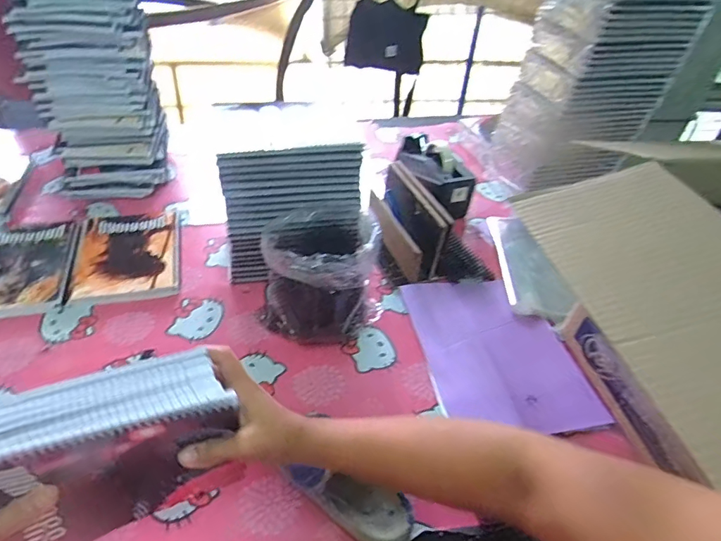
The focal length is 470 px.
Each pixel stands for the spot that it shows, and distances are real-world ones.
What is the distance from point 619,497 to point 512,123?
2.644ft

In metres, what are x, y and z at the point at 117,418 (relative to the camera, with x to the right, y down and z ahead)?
(-0.184, 0.112, 0.354)

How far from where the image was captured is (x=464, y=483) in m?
0.356

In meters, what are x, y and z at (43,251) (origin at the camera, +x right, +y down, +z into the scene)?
(-0.508, -0.030, 0.741)

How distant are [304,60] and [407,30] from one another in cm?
38.4

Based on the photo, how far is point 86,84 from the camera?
77.9 centimetres

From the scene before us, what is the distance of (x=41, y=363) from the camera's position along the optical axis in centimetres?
61.7

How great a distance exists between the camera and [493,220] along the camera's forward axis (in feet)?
3.014

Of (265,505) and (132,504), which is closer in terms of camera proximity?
(132,504)

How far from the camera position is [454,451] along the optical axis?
1.175 feet

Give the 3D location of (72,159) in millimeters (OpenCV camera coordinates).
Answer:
(-524, -201, 843)

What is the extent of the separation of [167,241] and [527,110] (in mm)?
703

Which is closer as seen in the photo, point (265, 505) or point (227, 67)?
point (265, 505)

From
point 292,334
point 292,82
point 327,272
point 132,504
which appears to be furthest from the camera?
point 292,82

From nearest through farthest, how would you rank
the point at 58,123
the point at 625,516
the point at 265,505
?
the point at 625,516 < the point at 265,505 < the point at 58,123

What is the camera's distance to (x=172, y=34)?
1559mm

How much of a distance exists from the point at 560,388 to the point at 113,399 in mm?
552

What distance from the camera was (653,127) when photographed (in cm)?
188.7

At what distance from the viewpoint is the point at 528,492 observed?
332mm

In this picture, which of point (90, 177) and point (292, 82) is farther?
point (292, 82)

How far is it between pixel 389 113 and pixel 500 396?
142.1 cm

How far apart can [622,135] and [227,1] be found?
1380mm

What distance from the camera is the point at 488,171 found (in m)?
1.043
